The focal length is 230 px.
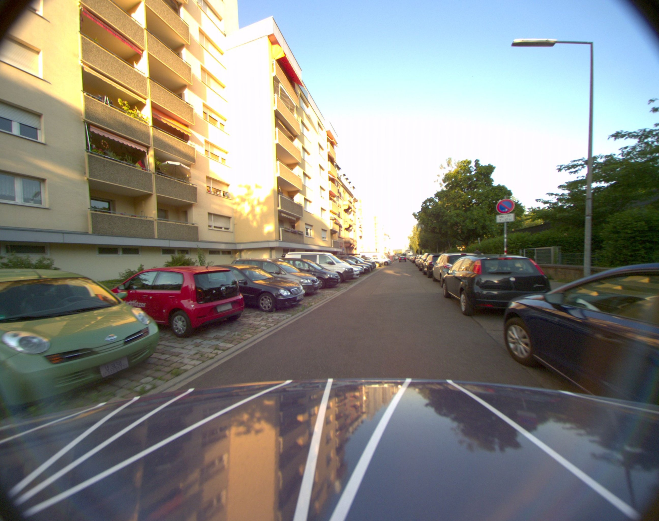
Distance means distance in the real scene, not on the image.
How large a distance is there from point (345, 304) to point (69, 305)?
21.7ft

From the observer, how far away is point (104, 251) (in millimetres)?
11812

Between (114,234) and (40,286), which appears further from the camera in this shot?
(114,234)

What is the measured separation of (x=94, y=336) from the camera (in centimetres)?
308

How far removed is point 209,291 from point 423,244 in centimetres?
5539

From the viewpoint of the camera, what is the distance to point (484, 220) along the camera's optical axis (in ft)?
95.7

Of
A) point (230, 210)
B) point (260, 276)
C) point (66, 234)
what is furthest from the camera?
point (230, 210)

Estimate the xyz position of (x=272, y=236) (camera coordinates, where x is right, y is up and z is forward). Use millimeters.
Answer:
(-4689, 2160, 18780)

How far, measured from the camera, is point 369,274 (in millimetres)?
22207

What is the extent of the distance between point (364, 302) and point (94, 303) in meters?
6.91

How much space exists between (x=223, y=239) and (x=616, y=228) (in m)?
21.2

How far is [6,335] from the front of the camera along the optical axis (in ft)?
8.97

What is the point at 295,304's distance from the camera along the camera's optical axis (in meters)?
7.28

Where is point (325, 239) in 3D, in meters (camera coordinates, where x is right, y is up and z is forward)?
(-0.75, 3.25, 31.49)

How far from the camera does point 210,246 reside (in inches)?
660

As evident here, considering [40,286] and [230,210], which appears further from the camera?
[230,210]

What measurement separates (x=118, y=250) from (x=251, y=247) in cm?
799

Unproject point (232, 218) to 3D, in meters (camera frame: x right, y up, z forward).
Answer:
(-8.36, 3.77, 19.70)

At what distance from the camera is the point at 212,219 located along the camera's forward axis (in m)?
18.1

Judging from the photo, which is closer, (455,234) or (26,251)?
(26,251)

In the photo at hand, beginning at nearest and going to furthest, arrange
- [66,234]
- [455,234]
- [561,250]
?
[66,234]
[561,250]
[455,234]

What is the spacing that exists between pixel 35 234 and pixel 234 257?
11.2 metres

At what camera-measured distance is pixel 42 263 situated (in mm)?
9806
